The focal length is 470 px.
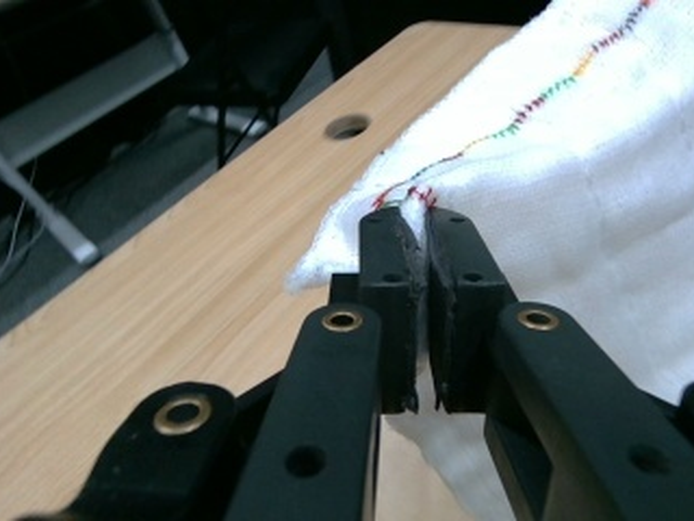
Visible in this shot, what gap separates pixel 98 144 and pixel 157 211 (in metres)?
0.604

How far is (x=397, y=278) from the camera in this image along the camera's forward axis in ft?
0.277

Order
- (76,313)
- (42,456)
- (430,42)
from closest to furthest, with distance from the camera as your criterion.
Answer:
(42,456)
(76,313)
(430,42)

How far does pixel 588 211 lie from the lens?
0.127m

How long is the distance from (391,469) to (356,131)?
0.355 metres

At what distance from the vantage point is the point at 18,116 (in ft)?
5.631

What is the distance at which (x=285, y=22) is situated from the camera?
1.458 meters

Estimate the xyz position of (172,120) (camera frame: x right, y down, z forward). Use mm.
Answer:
(-835, -672, 2320)

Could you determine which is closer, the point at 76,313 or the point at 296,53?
the point at 76,313

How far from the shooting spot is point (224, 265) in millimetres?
398

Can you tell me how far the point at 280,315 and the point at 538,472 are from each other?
287mm

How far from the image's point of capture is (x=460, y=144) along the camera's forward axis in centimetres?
13.0

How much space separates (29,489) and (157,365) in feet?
0.323

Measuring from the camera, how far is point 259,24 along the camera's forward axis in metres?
1.502

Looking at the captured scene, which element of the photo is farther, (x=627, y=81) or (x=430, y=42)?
(x=430, y=42)

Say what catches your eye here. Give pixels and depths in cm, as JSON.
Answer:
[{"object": "cloth", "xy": [623, 196], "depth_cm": 13.2}]

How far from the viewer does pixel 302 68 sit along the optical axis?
1320 mm

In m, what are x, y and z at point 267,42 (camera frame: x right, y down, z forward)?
(-0.228, -0.634, 1.386)
